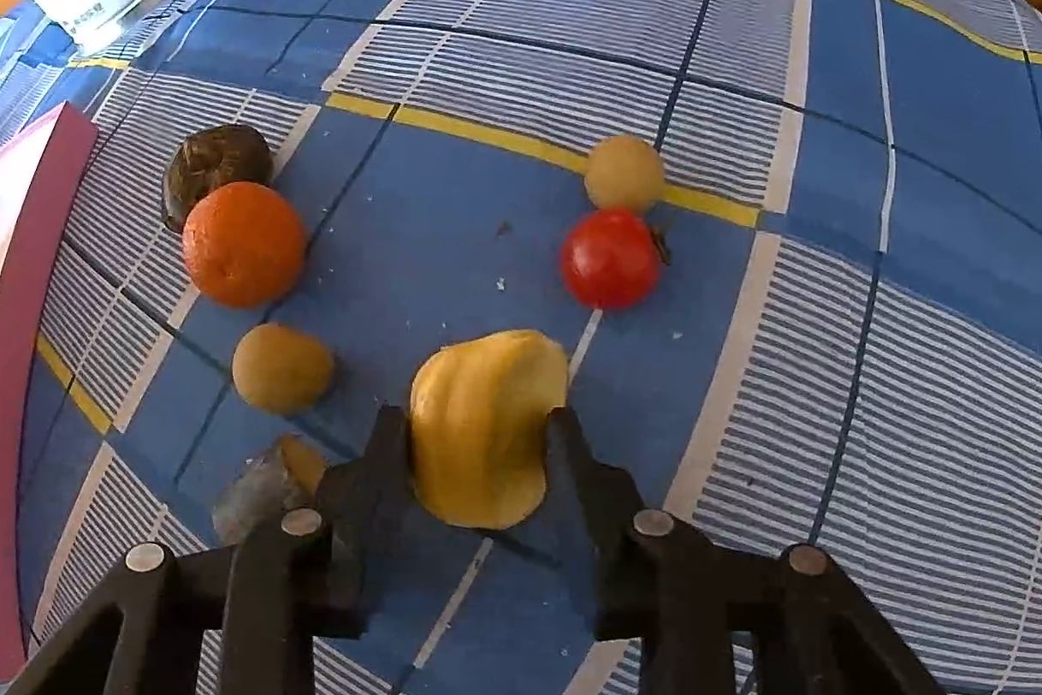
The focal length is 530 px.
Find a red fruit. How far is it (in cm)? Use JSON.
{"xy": [612, 261], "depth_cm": 12.7}
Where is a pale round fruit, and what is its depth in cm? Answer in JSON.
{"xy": [622, 164], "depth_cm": 13.8}
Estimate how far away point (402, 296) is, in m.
0.15
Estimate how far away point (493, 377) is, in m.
0.11
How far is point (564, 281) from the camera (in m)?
0.15
